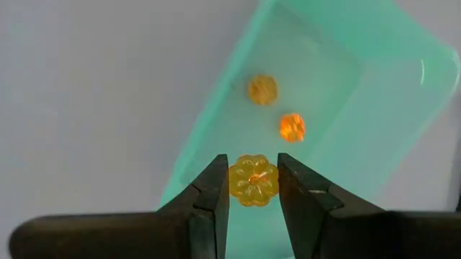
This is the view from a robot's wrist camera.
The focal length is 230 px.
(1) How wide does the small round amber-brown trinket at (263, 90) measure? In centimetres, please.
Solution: ~2.2cm
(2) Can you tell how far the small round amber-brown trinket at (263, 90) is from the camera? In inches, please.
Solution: ~6.9in
